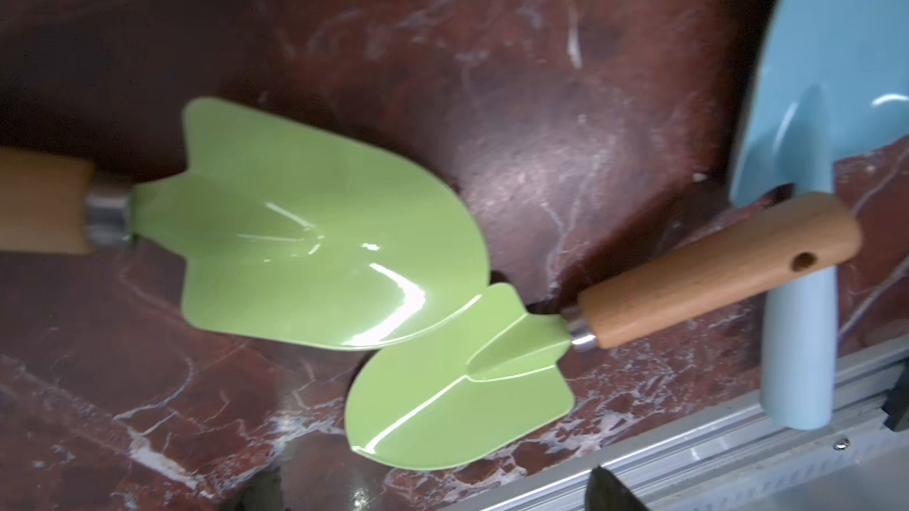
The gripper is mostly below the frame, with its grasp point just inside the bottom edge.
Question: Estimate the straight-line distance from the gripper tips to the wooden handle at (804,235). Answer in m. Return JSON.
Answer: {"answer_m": 0.130}

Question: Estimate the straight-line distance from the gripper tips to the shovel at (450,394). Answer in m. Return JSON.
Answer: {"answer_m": 0.072}

